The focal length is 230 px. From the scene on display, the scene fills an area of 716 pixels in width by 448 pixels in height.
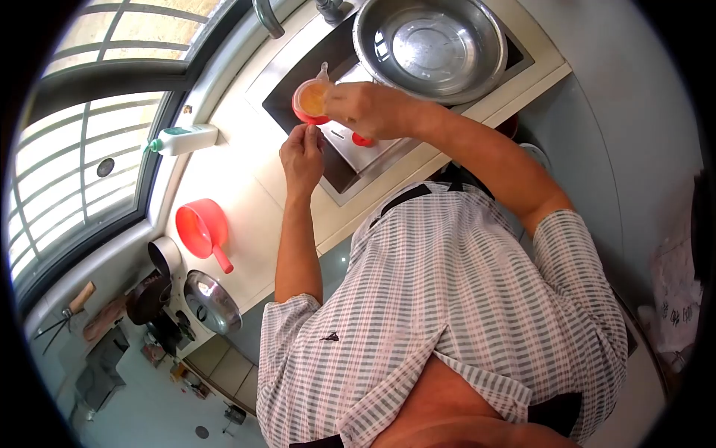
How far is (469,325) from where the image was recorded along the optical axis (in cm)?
16.5

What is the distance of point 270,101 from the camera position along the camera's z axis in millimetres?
527

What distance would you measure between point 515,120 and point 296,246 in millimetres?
1156

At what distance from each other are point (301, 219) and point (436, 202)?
226 millimetres

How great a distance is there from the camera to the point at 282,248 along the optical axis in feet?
1.31

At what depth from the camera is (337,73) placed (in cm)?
63.2

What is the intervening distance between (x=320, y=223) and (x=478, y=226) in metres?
0.46

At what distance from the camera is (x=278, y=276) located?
0.40 m

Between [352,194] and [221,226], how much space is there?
1.544 feet

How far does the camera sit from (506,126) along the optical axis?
88.8 centimetres

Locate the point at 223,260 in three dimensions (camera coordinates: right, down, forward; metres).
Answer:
(-0.435, 0.103, 0.626)

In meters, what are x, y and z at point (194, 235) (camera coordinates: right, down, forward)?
(-0.651, 0.027, 0.725)

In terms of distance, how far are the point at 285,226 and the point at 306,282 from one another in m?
0.11

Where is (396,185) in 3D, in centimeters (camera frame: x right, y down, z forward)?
(8.7, -10.4, 55.5)

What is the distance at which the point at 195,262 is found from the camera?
35.41 inches

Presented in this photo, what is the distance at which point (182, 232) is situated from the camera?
0.69 metres

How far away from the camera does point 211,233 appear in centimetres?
63.4

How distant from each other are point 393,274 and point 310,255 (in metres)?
0.20
